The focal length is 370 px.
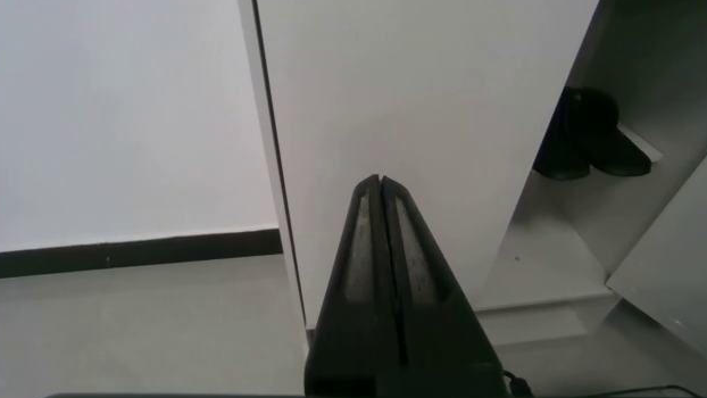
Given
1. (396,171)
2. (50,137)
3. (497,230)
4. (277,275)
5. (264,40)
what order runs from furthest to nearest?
(277,275), (50,137), (497,230), (396,171), (264,40)

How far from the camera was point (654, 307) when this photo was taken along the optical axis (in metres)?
0.56

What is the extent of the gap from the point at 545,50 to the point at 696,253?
0.40 m

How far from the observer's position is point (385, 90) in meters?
0.30

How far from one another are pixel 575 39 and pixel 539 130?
85 mm

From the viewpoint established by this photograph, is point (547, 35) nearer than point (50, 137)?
Yes

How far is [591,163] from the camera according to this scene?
0.49m

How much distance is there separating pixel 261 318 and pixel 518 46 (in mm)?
643

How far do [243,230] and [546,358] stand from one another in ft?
2.13

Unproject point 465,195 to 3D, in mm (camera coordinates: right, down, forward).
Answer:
(120, -4, 398)

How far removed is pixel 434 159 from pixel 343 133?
96 millimetres

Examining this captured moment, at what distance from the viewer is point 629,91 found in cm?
56.5

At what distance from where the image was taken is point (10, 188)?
657 mm

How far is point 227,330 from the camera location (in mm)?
710

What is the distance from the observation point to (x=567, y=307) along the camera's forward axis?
73.3 centimetres

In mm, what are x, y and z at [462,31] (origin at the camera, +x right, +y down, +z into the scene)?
(82, -126, 280)

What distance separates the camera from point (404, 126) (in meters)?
0.33

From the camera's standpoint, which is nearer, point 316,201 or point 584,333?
point 316,201

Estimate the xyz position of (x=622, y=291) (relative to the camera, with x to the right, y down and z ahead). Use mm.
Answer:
(433, 149, 591)

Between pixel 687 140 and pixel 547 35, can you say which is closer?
pixel 547 35

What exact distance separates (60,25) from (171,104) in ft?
0.54

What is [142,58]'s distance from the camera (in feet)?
1.79

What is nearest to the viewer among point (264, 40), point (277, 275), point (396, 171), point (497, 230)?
point (264, 40)
